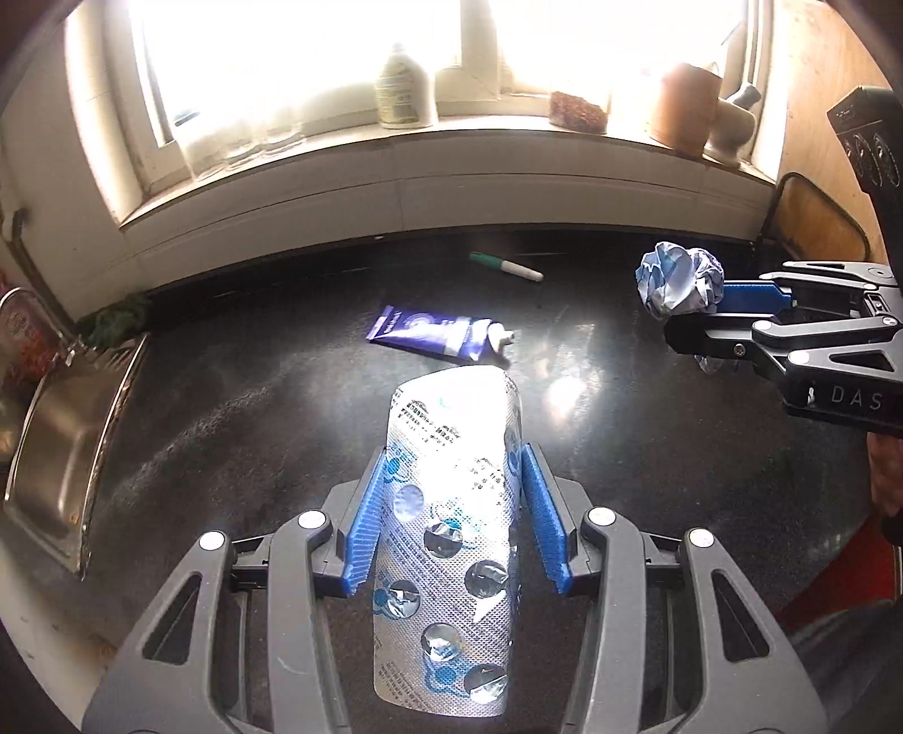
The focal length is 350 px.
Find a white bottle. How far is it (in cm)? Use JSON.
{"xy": [400, 91], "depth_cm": 29.5}
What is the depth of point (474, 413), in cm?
11.1
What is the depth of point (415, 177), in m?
0.37
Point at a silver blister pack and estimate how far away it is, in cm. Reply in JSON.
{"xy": [448, 542], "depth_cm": 8.9}
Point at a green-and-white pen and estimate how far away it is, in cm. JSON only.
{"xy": [504, 265], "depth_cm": 41.9}
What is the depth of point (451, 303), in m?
0.39
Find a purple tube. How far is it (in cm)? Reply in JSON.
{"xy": [437, 335], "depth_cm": 35.0}
